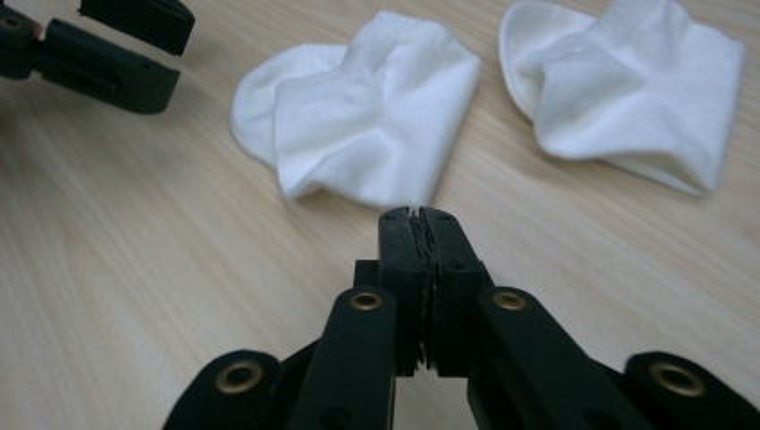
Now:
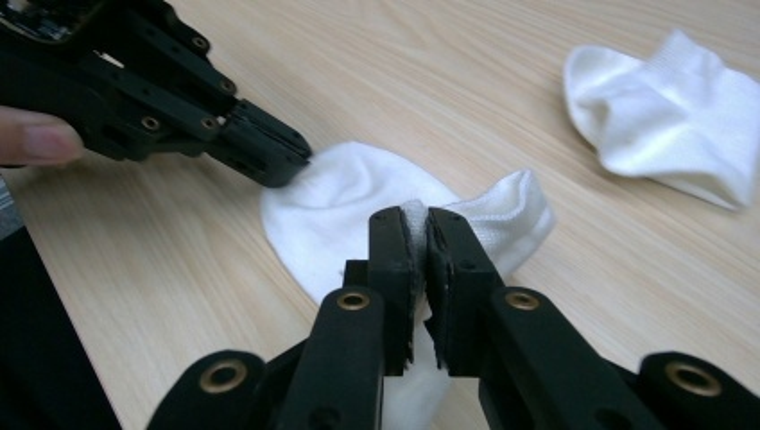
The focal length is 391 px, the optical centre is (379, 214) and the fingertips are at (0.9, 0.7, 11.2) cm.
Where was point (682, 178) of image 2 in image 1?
[636, 158]
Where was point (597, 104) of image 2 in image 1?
[536, 71]
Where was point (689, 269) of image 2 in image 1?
[641, 268]
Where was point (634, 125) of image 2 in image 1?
[578, 95]
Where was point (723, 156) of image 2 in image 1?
[685, 131]
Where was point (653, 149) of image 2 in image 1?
[602, 124]
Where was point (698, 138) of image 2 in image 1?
[656, 110]
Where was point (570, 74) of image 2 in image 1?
[506, 34]
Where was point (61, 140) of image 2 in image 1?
out of view
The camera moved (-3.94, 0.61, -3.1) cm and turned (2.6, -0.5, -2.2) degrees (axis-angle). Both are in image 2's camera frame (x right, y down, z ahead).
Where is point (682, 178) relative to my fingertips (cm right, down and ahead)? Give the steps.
Same point in image 1: (636, 158)
Lens distortion: small
Without the rotation = (636, 158) rotated by (-2.6, 0.5, 2.2) degrees = (641, 186)
Disparity in x = 641 − 682 = -41 px
Pixels from centre = 641 − 379 = 262 px
Depth = (focal length × move right − pixels from centre × move ahead) / disparity = (391 × (-3.94) − 262 × (-3.1)) / (-41) = (-1540.54 − (-812.2)) / (-41) = -728.34 / (-41) = 17.8 cm
Right of the camera = (x − centre x) × depth / focal length = (682 − 379) × 17.8 / 391 = 13.8 cm
Down from the camera = (y − centre y) × depth / focal length = (178 − 214) × 17.8 / 391 = -1.6 cm
From the fingertips = (right, down, depth) − fingertips = (13.8, -1.6, 17.8) − (0.9, 0.7, 11.2) = (12.9, -2.3, 6.6) cm
Between the fingers? no
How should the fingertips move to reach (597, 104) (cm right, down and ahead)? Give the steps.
Same point in image 1: (536, 71)
Lens distortion: small
Without the rotation = (536, 71) rotated by (-2.6, 0.5, 2.2) degrees = (543, 96)
Disparity in x = 543 − 597 = -54 px
Pixels from centre = 543 − 379 = 164 px
Depth = (focal length × move right − pixels from centre × move ahead) / disparity = (391 × (-3.94) − 164 × (-3.1)) / (-54) = (-1540.54 − (-508.4)) / (-54) = -1032.14 / (-54) = 19.1 cm
Right of the camera ≈ 10.8 cm
Down from the camera ≈ -5.4 cm
From the fingertips = (right, down, depth) − fingertips = (10.8, -5.4, 19.1) − (0.9, 0.7, 11.2) = (9.9, -6.1, 7.9) cm
Between the fingers? no
